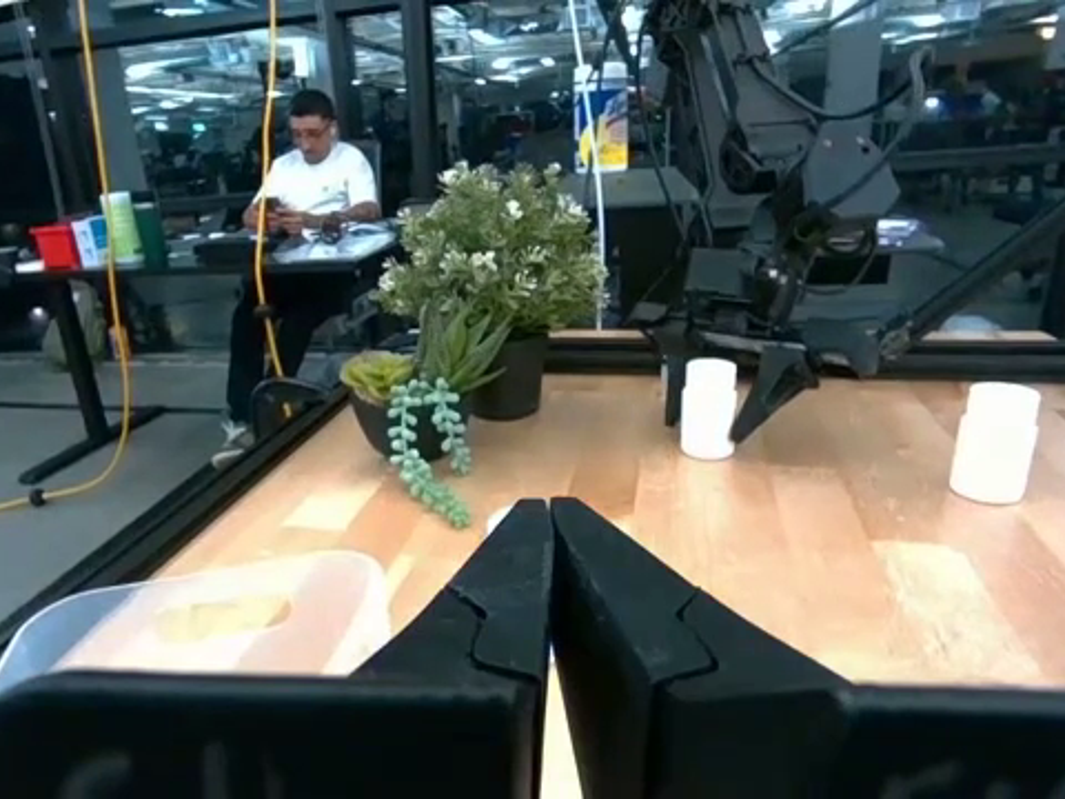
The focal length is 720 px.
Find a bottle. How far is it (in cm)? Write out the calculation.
Pixel: (997, 433)
Edges: (984, 503), (1007, 385)
Size in the image = √((1007 − 984)² + (503 − 385)²) = 120 px
True size ≈ 7.7 cm
Depth = focal length × true size ÷ size in the image = 720 × 7.7 ÷ 120 = 46.2 cm
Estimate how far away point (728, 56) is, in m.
0.62
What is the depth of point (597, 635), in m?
0.07
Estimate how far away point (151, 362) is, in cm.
395.4
